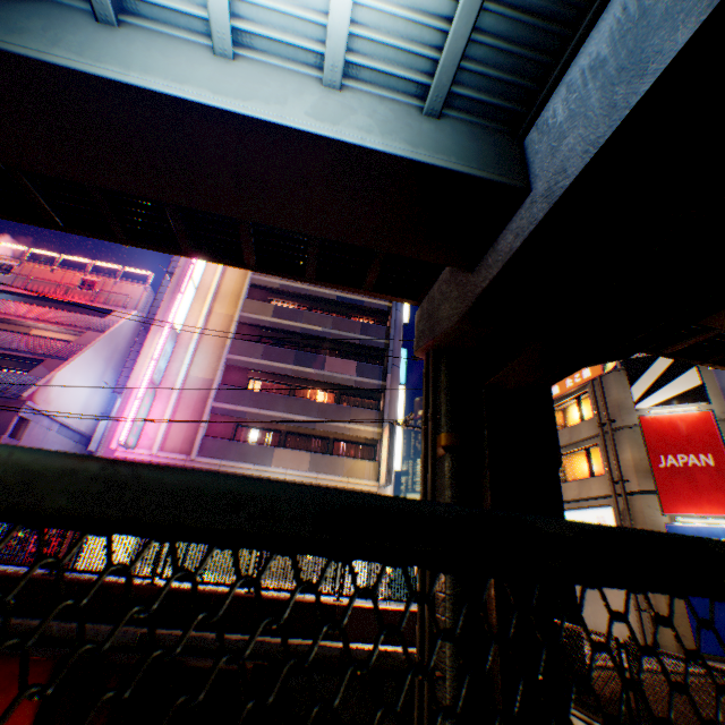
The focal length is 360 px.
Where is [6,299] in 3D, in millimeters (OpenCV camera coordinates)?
(-26966, -4759, 27438)

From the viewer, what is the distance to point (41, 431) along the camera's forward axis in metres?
19.9

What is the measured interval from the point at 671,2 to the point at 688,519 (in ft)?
59.1

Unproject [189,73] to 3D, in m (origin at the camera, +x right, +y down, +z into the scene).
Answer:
(-2.63, -4.41, 5.52)

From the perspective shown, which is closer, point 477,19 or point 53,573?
point 477,19

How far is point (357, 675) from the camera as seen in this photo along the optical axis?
8.44 meters

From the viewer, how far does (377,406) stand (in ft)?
80.2

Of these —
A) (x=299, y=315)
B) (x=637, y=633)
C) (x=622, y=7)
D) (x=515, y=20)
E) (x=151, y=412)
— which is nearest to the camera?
(x=622, y=7)

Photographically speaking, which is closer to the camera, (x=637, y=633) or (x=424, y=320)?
(x=424, y=320)

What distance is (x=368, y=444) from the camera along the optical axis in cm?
2319

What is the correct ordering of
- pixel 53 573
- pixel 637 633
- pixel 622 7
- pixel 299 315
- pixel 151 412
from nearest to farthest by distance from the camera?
pixel 622 7, pixel 53 573, pixel 637 633, pixel 151 412, pixel 299 315

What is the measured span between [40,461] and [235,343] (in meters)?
23.6

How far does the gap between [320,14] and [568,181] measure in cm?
449

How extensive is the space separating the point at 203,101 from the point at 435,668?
36.5 ft

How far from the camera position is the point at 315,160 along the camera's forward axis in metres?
5.91

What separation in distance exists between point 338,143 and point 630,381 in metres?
19.0

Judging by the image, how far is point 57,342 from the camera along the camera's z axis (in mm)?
22734

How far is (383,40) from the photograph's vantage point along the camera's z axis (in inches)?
221

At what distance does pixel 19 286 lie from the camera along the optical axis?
2803 cm

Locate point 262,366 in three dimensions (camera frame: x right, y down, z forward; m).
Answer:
(-6.20, 0.25, 22.41)

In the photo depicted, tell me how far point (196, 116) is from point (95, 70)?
1.37 m

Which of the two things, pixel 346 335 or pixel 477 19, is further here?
pixel 346 335

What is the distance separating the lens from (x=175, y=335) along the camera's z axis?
21375mm
